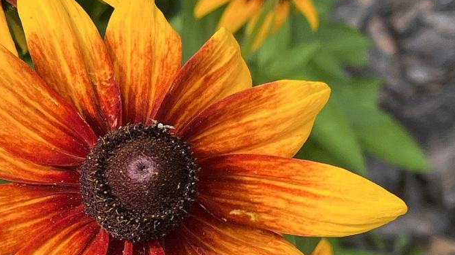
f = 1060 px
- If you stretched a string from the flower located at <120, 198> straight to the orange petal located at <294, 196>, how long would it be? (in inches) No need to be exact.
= 1
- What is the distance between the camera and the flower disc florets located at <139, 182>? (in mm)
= 171
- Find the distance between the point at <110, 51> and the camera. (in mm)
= 177
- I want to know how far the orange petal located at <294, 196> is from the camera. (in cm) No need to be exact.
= 17
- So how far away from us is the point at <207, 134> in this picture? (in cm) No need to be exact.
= 18
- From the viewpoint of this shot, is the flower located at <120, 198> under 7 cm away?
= no
